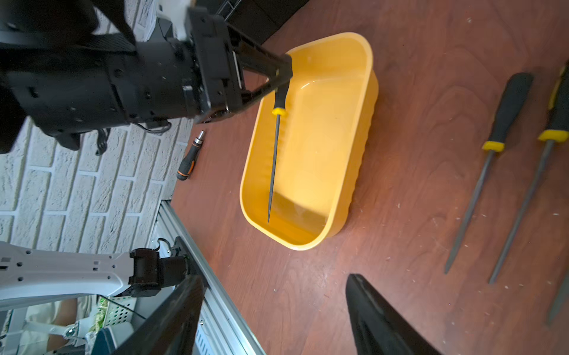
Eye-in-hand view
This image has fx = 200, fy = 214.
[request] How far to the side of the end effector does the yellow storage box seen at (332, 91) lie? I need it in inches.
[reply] Lining my fingers up with the yellow storage box seen at (332, 91) takes a sideways move of 3.3 in to the right.
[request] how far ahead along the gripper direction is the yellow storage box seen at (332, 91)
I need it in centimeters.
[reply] Along the gripper's pointing direction, the yellow storage box seen at (332, 91) lies ahead of the fingertips by 25.4 cm.
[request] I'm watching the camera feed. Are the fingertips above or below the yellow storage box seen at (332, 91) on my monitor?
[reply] In the image, the fingertips are below the yellow storage box seen at (332, 91).
